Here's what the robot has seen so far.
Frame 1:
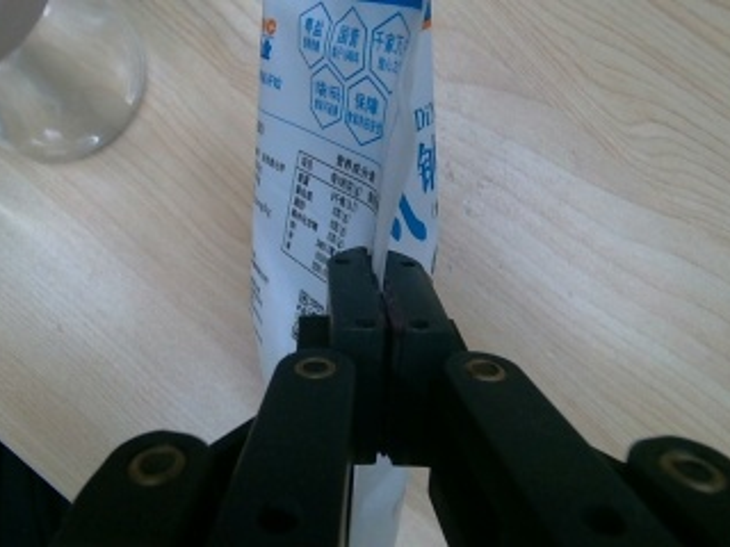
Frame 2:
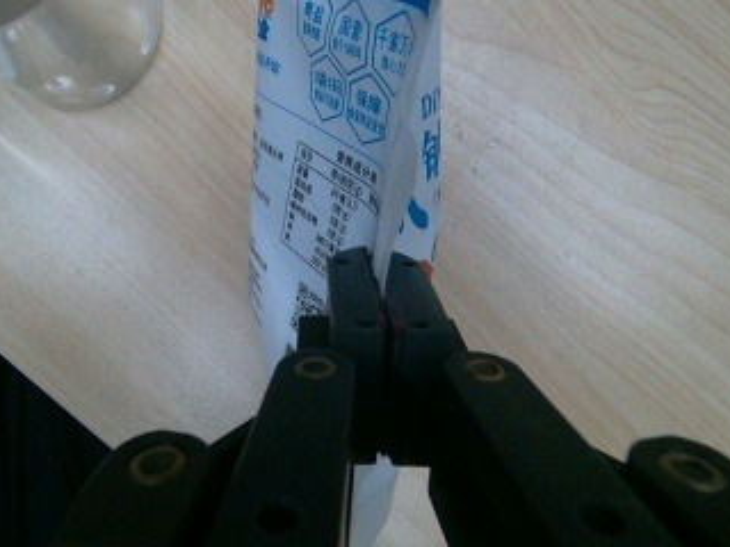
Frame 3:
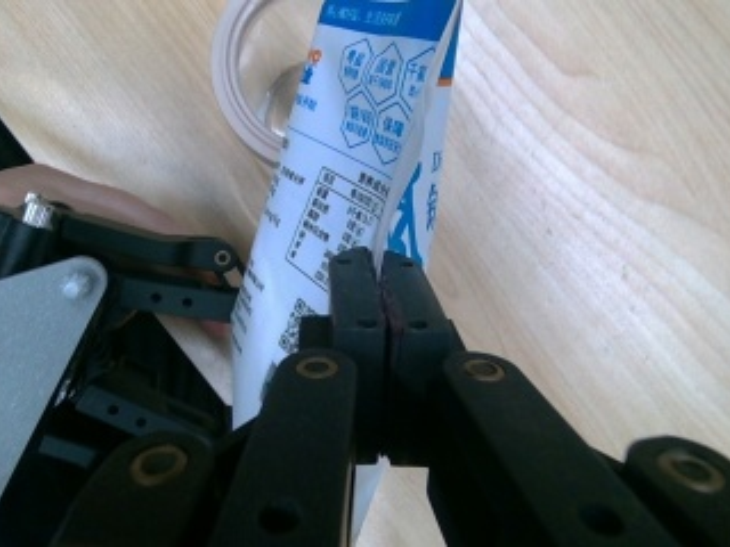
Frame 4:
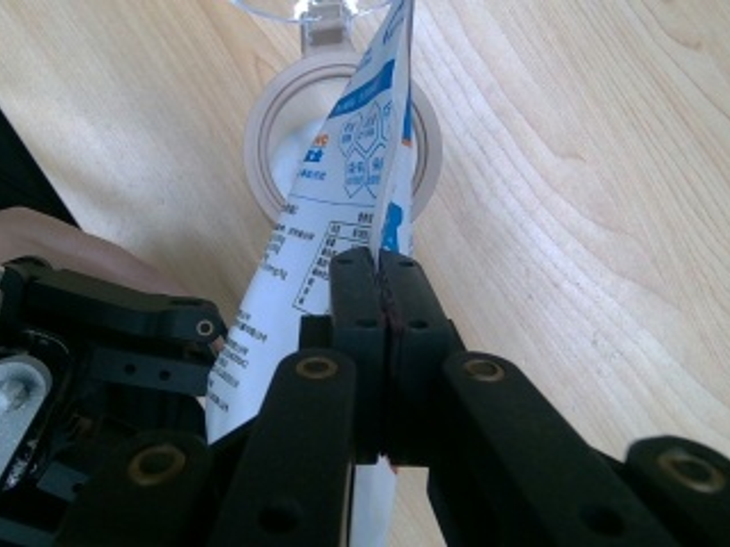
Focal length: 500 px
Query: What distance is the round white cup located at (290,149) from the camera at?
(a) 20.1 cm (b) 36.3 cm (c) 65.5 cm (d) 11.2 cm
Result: a
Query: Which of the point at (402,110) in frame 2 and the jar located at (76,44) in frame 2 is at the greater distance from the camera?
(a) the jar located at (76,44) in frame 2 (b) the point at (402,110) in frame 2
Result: a
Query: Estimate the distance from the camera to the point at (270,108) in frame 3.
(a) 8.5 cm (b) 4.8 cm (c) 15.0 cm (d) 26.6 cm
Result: d
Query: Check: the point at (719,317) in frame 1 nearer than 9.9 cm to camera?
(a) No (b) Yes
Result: a
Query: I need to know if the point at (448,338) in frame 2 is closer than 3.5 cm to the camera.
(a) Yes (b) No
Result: b
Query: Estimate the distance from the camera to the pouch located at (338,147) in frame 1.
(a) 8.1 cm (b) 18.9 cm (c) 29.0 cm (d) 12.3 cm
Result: d
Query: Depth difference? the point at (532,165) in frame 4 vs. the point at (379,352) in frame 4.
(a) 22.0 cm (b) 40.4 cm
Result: a
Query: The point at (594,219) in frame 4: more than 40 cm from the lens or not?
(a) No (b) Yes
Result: a
